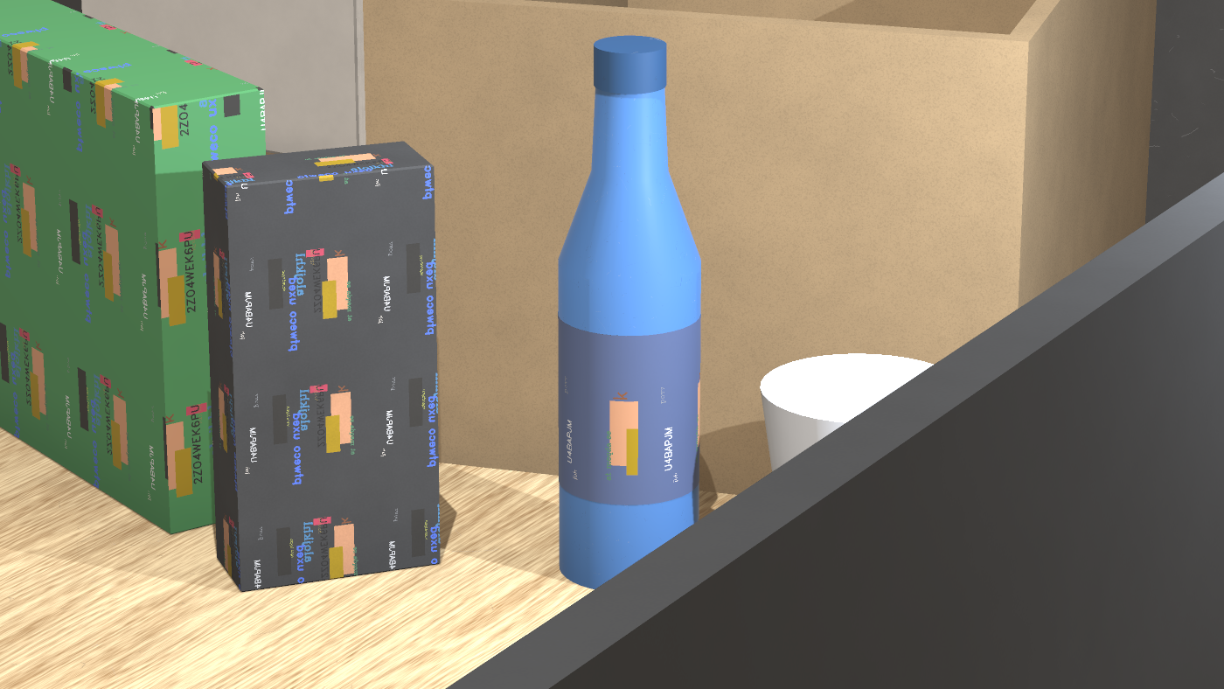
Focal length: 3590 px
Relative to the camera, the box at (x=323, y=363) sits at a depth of 4.9 ft.
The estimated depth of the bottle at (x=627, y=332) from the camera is 4.9 ft.
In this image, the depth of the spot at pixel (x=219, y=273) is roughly 4.9 ft.
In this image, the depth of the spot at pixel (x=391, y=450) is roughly 5.0 ft.
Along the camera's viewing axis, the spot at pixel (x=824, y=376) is 5.0 ft out.
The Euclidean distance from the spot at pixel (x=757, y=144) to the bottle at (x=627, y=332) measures 0.4 ft.
